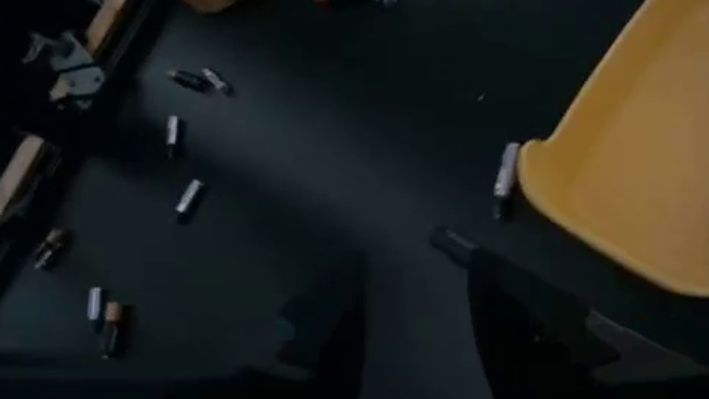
The estimated depth of the spot at (301, 255) from the camera is 35.5 cm.
The camera is separated from the spot at (441, 196) by 30.1 cm.
Of the two, the spot at (149, 41) and the spot at (503, 253), the farther is the spot at (149, 41).
Measured from the camera, the spot at (332, 103) is 37.5 cm away.
The spot at (149, 41) and the spot at (301, 255) are 38.6 cm apart.
The spot at (503, 253) lies at a distance from the spot at (572, 134) of about 7.7 cm.
The distance from the camera to the spot at (572, 134) is 23.2 cm.
The image puts the spot at (202, 37) at a depth of 51.1 cm.
